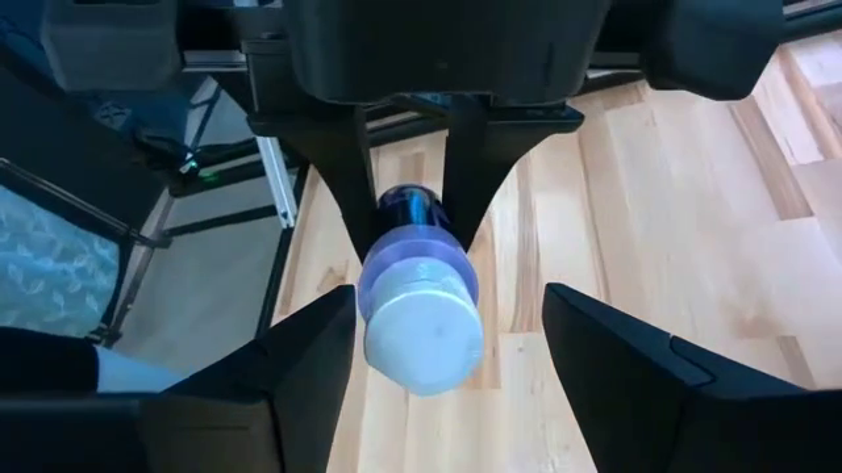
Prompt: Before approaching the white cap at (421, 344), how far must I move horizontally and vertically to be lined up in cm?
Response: Left: 1.0 cm and down: 0.2 cm

